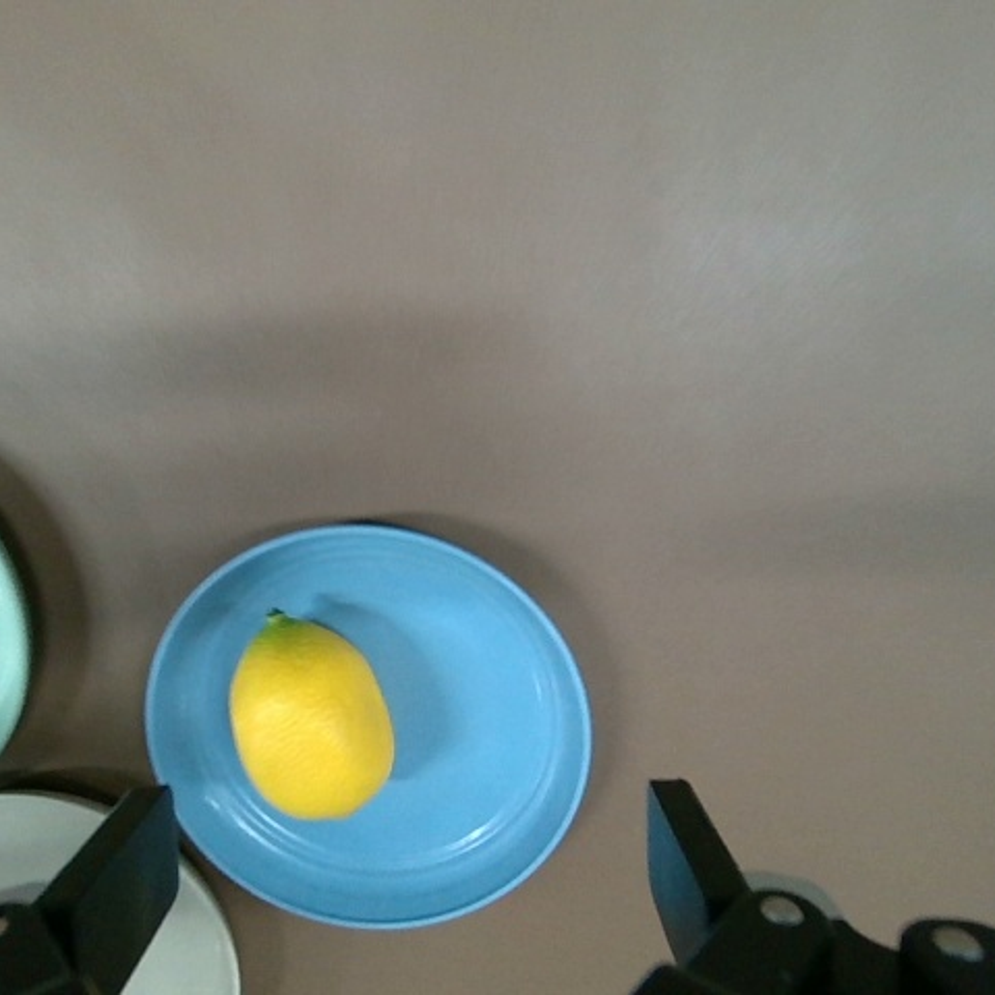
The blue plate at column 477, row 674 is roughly 7.7 inches across.
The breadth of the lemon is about 2.5 inches.
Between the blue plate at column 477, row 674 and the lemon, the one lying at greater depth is the blue plate.
